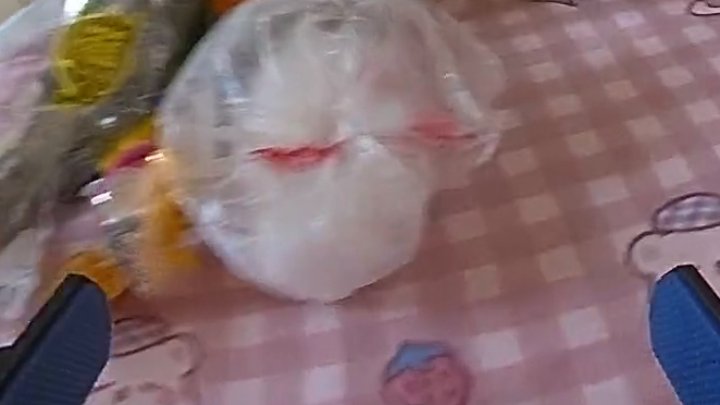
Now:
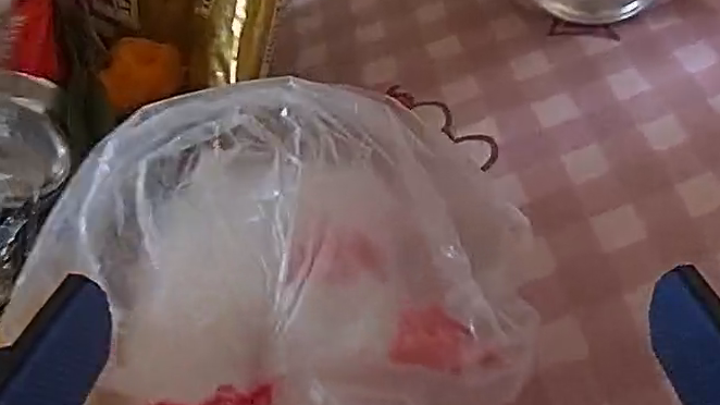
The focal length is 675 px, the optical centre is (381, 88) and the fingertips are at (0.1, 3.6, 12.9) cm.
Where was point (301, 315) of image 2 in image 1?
[359, 104]
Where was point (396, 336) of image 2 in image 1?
[415, 119]
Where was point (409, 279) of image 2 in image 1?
[425, 91]
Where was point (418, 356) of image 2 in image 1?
[428, 130]
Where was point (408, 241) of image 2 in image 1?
[426, 71]
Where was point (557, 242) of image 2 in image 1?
[524, 111]
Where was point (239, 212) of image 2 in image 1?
[322, 48]
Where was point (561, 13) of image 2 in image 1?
out of view
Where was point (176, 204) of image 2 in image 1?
[283, 42]
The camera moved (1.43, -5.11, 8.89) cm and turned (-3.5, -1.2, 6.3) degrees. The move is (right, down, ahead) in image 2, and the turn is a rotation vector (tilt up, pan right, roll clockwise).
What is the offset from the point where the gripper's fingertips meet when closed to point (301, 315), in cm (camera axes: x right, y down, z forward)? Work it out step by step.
Same point in image 1: (359, 104)
Lens distortion: small
Corrected for the turn = (359, 104) rotated by (3.5, 1.2, -6.3) degrees = (373, 64)
Shift in y = 64 - 315 = -251 px
Pixels from centre = 64 - 88 = -24 px
Depth = (focal length * move down - pixels from centre * move ahead) / shift = (675 * (-5.11) - (-24) * 8.89) / (-251) = (-3449.25 - (-213.36)) / (-251) = -3235.89 / (-251) = 12.9 cm
Right of the camera: about -1.6 cm
Down from the camera: about 4.6 cm
Offset = (right, down, depth) - fingertips = (-1.6, 4.6, 12.9) - (0.1, 3.6, 12.9) = (-1.7, 1.0, 0.0) cm
Would closing now pinch that exact spot? yes
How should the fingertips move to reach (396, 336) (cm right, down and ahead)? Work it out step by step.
Same point in image 1: (415, 119)
Lens distortion: small
Corrected for the turn = (415, 119) rotated by (3.5, 1.2, -6.3) degrees = (430, 73)
Shift in y = 73 - 336 = -263 px
Pixels from centre = 73 - 88 = -15 px
Depth = (focal length * move down - pixels from centre * move ahead) / shift = (675 * (-5.11) - (-15) * 8.89) / (-263) = (-3449.25 - (-133.35)) / (-263) = -3315.9 / (-263) = 12.6 cm
Right of the camera: about 0.3 cm
Down from the camera: about 4.9 cm
Offset = (right, down, depth) - fingertips = (0.3, 4.9, 12.6) - (0.1, 3.6, 12.9) = (0.2, 1.3, -0.3) cm
Would closing now pinch that exact spot? maybe
